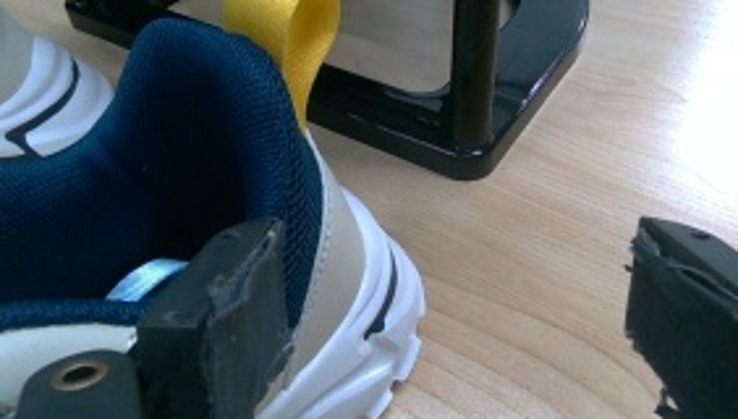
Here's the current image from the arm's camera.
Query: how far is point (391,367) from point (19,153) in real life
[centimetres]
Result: ~16.6 cm
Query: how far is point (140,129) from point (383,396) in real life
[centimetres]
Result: ~9.6 cm
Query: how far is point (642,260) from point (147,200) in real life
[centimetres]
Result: ~11.4 cm
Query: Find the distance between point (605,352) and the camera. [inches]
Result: ~6.9 in
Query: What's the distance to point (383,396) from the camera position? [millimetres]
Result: ~162 mm
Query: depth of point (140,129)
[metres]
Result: ~0.132 m
